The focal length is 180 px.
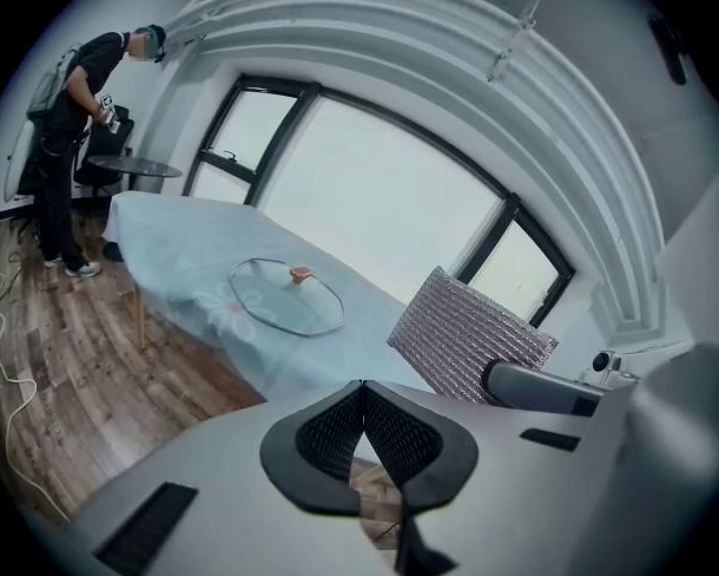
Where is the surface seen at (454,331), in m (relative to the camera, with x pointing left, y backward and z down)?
(-0.077, -0.133, 0.035)

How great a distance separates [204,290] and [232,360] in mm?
140

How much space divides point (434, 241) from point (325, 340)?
1.130 m

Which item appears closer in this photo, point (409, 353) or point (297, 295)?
point (409, 353)

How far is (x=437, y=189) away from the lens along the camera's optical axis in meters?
1.110

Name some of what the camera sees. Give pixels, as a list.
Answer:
- wide window [374,213]

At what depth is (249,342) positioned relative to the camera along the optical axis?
0.268 meters

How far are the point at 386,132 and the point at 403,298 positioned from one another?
1242 mm

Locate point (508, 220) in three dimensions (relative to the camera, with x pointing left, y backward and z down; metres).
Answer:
(-1.052, -1.008, -0.488)

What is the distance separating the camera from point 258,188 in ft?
3.976

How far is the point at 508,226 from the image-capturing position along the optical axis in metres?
1.019

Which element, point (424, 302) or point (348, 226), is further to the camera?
point (348, 226)

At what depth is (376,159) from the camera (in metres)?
1.119

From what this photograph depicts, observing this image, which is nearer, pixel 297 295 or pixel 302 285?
pixel 297 295

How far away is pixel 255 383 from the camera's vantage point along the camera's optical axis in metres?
0.276

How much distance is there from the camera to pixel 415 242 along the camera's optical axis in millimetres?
1233

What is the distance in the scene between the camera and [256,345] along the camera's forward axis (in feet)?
0.886

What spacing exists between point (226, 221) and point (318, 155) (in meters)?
0.953
